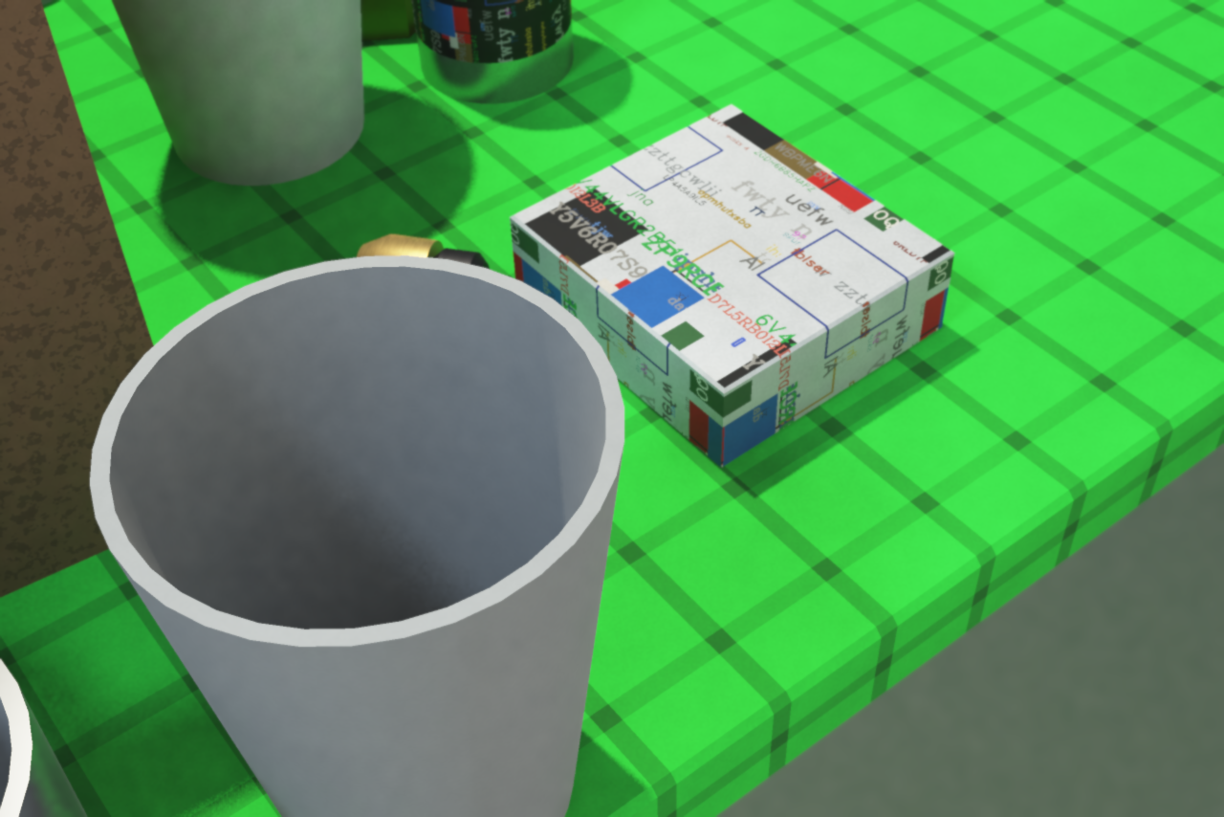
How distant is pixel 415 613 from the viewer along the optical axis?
331 millimetres

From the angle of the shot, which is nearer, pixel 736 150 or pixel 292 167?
pixel 736 150

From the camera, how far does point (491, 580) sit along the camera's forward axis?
32.1 cm

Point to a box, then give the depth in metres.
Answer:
[732, 278], 0.390 metres

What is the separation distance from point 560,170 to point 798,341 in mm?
124

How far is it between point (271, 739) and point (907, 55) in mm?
339

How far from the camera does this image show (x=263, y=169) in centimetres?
46.1

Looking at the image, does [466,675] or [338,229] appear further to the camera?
[338,229]

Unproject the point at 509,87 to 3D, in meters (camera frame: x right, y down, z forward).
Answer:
(-0.032, -0.100, 0.488)

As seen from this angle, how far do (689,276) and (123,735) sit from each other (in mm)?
171

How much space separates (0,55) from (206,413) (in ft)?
0.25

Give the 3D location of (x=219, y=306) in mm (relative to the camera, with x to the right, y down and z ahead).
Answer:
(-68, -18, 270)

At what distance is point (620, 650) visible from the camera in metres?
0.35

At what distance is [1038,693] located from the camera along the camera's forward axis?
48.59 inches

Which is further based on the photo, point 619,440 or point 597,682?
point 597,682

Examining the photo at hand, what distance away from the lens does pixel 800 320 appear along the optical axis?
379 mm

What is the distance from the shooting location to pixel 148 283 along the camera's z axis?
1.430 ft

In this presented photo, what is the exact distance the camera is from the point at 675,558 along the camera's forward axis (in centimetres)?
36.3
